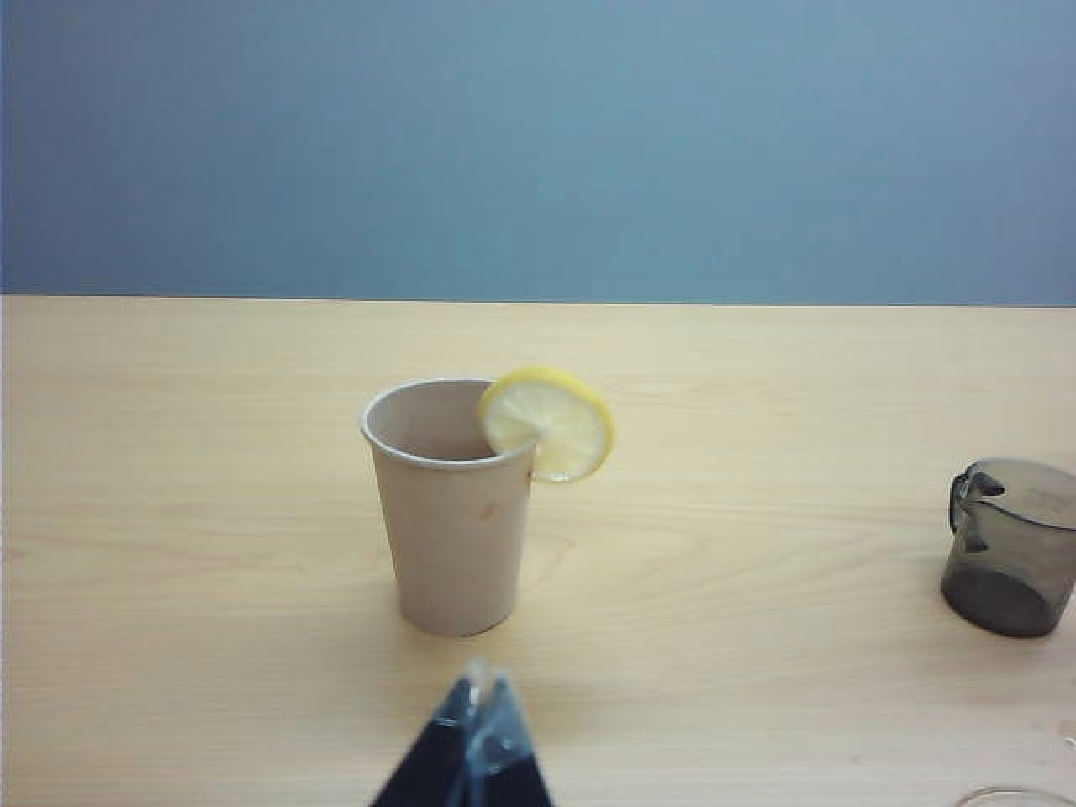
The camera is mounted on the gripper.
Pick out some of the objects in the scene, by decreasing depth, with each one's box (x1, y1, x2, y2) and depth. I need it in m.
1. black transparent measuring cup: [942, 459, 1076, 637]; 0.331 m
2. yellow lemon slice: [479, 367, 614, 483]; 0.292 m
3. beige paper cup: [361, 378, 533, 636]; 0.291 m

